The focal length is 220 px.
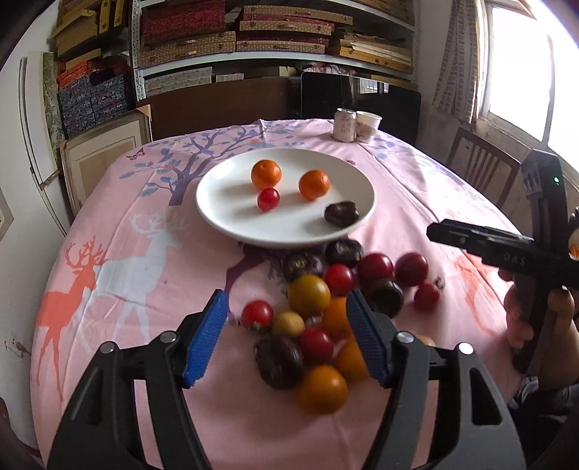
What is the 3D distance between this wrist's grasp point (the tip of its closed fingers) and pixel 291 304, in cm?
5.9

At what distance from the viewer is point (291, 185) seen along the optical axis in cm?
35.9

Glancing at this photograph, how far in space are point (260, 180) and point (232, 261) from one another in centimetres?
13.9

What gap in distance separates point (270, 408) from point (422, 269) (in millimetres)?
194

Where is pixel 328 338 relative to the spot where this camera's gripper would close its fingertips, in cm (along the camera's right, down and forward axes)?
(3.3, 4.2, 2.6)

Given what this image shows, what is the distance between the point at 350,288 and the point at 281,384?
4.36 inches

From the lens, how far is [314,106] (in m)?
1.127

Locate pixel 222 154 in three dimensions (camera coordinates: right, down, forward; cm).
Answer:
(-14.9, -19.5, 48.2)

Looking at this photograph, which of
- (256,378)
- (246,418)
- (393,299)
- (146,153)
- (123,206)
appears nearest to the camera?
(246,418)

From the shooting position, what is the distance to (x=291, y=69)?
111.9 centimetres

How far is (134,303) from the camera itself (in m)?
0.190

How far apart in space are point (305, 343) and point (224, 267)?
12.6 cm

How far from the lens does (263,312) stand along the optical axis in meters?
0.175

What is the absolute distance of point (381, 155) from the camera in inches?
19.73

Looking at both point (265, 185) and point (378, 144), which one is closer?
point (265, 185)

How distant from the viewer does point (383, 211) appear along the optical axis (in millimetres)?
326

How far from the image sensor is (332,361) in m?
0.149

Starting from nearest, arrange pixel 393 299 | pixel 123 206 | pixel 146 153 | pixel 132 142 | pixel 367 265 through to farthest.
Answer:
1. pixel 393 299
2. pixel 367 265
3. pixel 123 206
4. pixel 146 153
5. pixel 132 142

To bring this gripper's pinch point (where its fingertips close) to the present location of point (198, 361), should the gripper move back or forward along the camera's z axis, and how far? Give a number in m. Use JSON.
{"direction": "back", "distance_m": 0.060}

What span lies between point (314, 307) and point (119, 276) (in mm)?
228

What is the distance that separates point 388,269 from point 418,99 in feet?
5.592

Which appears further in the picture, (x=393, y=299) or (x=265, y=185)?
(x=265, y=185)

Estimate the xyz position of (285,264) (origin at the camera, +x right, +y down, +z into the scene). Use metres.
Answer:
(-0.001, 0.027, 0.225)

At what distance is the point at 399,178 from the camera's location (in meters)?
0.415

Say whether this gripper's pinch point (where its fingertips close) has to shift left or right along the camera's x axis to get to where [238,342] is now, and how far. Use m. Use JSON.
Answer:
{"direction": "left", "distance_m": 0.041}

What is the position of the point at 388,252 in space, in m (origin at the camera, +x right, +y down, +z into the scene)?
(0.129, 0.018, 0.261)
